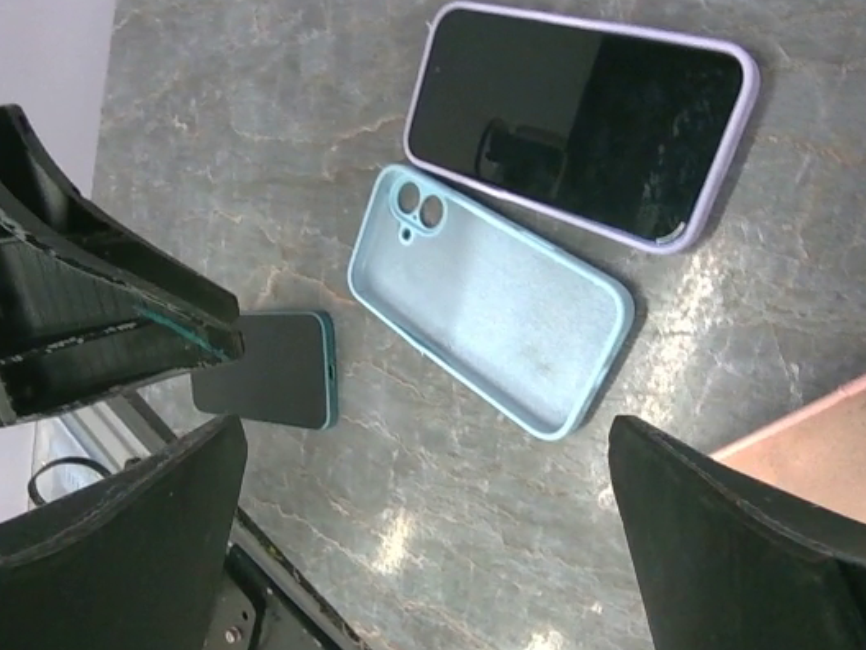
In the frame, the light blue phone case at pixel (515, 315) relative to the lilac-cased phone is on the left.
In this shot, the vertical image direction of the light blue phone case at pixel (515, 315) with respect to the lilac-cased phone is down.
